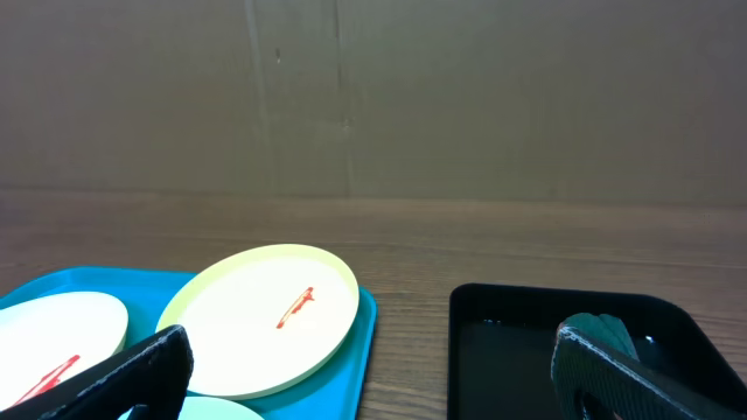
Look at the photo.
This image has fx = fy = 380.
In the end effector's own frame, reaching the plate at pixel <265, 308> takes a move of 0.106 m to the left, 0.177 m down and 0.231 m forward.
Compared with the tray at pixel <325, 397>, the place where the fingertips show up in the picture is higher.
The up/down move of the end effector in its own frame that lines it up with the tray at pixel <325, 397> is 0.184 m down.
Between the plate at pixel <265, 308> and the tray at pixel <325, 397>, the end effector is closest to the tray.
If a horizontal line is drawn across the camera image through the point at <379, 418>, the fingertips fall above it.
